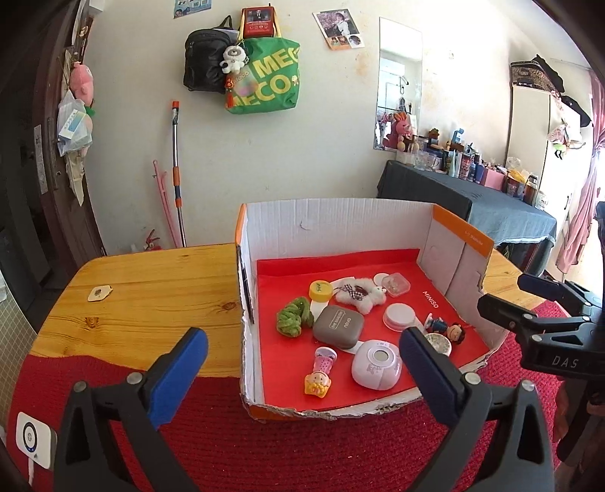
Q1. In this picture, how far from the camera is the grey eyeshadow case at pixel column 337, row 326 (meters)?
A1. ~0.229 metres

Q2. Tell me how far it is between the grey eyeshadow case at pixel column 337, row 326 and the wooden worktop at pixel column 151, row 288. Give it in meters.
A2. ~0.280 metres

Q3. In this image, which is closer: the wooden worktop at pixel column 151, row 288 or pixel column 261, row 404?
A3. Pixel column 261, row 404

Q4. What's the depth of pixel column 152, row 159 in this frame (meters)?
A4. ~0.963 metres

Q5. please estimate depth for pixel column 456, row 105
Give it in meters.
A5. ~1.007 metres

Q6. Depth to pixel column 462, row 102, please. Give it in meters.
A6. ~0.994 metres

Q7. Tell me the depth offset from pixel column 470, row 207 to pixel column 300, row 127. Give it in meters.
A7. ~0.379 metres

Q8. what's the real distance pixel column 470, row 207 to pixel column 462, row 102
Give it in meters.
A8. ~1.045 metres

